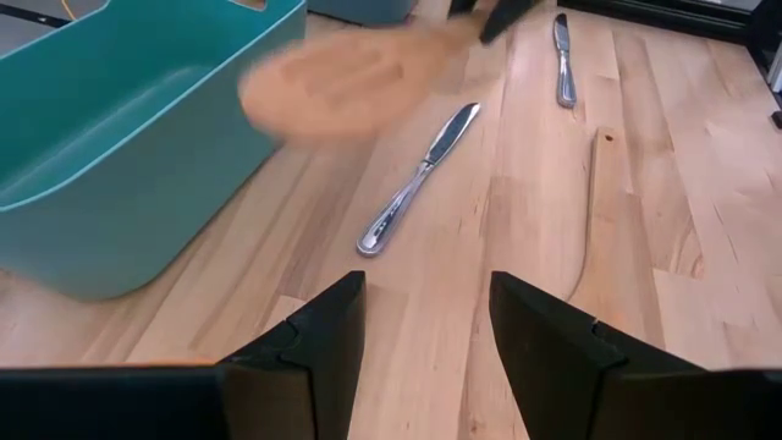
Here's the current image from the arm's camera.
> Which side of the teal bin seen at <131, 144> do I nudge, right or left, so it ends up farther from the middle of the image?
right
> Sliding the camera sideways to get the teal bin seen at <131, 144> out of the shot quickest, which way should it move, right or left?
right
